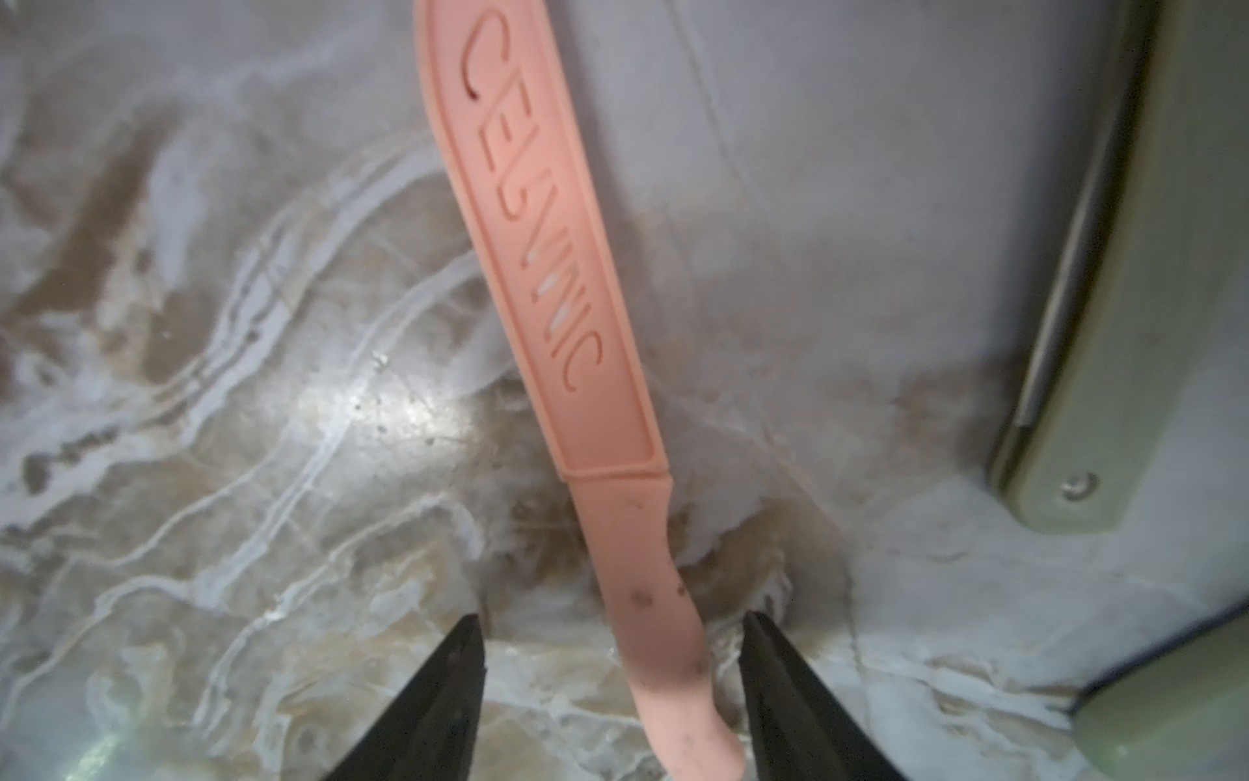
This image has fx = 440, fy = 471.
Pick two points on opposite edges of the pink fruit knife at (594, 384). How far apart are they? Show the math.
Physical span ≈ 1.9 cm
Edge pixels: (532, 401), (642, 372)
Span in pixels = sqrt((642 - 532)^2 + (401 - 372)^2) = 114 px
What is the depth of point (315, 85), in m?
0.062
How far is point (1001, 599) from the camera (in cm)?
9.7
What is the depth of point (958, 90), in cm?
6.4
